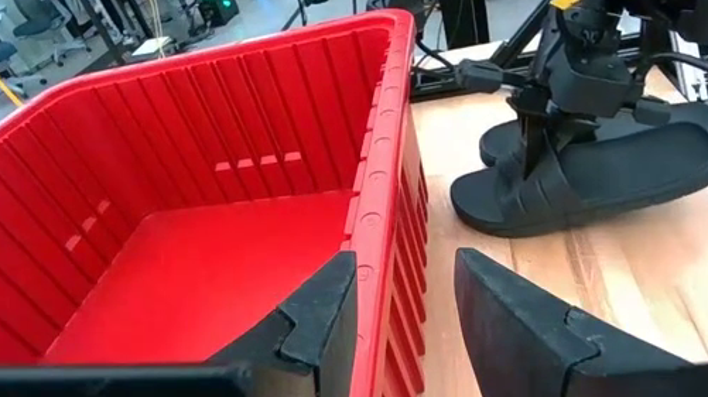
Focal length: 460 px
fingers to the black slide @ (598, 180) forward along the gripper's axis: 285 mm.
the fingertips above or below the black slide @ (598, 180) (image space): Below.
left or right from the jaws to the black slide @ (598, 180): Right.
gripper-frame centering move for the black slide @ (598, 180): 199 mm to the right, 79 mm down.
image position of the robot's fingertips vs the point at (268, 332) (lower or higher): Higher.
